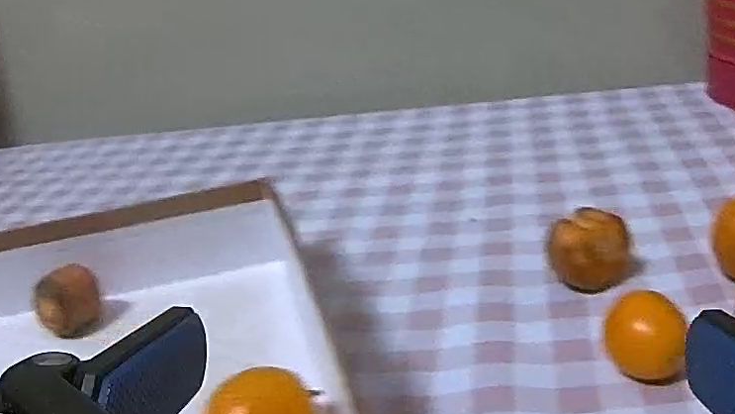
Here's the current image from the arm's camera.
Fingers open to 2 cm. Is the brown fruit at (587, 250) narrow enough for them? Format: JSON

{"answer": false}

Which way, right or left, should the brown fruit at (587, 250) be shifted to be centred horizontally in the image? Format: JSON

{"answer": "left"}

